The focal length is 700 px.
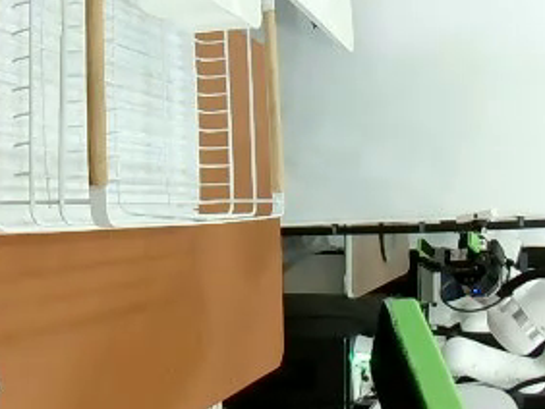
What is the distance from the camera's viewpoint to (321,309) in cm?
222.4

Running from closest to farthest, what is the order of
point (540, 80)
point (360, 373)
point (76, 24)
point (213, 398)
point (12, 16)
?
1. point (12, 16)
2. point (76, 24)
3. point (213, 398)
4. point (540, 80)
5. point (360, 373)

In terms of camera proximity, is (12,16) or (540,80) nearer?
(12,16)

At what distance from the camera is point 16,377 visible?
59.4cm

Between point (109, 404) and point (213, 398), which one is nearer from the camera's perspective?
point (109, 404)

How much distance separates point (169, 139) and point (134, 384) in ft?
1.018

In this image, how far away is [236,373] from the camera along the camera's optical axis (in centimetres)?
107.4

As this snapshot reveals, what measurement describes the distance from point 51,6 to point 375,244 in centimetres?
179.4

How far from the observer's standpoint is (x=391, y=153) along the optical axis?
1.864m

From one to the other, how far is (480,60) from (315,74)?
1.490 feet

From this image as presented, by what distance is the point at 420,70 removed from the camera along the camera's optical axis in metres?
1.851

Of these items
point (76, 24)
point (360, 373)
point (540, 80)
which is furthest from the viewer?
point (360, 373)

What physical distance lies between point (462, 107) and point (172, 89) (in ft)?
3.728

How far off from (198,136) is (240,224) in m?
0.203

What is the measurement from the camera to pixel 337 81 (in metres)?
1.892

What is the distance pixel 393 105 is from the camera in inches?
73.39

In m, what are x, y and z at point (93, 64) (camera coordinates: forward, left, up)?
(0.498, 0.131, 0.103)

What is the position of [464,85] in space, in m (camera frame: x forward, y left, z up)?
(1.826, -0.523, 0.308)

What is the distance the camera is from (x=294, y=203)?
1.907 meters

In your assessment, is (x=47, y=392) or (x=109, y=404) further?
(x=109, y=404)

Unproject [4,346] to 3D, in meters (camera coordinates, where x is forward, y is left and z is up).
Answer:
(0.580, 0.232, -0.130)

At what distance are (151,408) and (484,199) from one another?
4.091ft

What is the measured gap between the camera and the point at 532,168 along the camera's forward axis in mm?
1792
